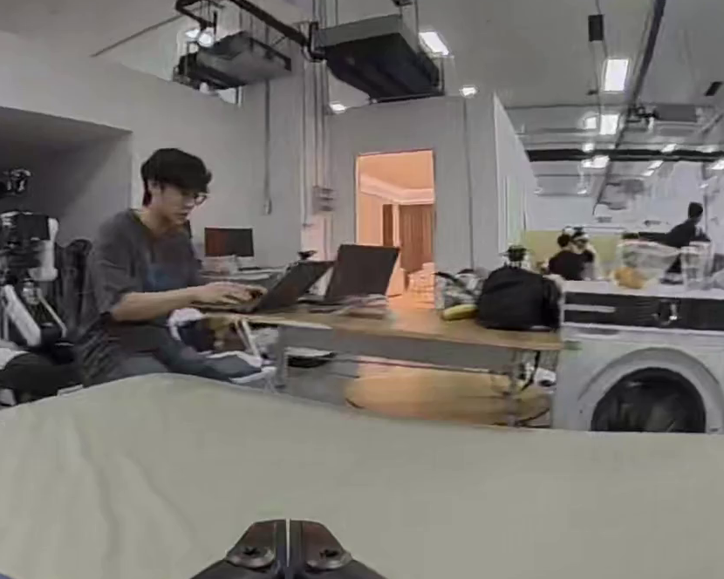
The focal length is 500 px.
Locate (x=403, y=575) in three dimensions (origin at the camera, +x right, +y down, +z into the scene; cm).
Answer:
(5.5, 31.3, 48.9)

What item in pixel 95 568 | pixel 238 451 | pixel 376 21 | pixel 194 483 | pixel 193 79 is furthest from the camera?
pixel 193 79

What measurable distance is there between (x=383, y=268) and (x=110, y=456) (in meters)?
1.222

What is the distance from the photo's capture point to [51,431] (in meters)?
0.805

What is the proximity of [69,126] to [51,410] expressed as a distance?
4.491m

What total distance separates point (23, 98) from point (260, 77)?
3241mm

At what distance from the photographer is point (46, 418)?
873mm

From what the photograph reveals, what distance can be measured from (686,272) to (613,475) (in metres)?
0.863

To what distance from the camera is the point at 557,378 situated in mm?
1327

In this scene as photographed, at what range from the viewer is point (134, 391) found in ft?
3.792

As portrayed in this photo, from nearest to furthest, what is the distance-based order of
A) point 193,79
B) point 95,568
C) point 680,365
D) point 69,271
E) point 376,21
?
point 95,568 → point 680,365 → point 69,271 → point 376,21 → point 193,79

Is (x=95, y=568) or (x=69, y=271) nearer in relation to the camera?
(x=95, y=568)

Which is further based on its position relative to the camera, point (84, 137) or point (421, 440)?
point (84, 137)

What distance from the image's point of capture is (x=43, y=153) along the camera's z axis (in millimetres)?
4847

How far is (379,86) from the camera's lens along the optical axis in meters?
6.063

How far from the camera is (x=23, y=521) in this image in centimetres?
48.9

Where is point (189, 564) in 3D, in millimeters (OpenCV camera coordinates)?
(-183, 307, 471)

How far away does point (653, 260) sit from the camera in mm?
1402

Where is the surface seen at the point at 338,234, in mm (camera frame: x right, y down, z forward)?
(-308, -759, 6778)

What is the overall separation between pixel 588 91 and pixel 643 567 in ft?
28.718

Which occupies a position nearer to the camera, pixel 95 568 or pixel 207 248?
pixel 95 568

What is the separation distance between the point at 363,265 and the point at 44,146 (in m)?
4.813

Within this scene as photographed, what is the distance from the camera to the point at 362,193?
6810 millimetres
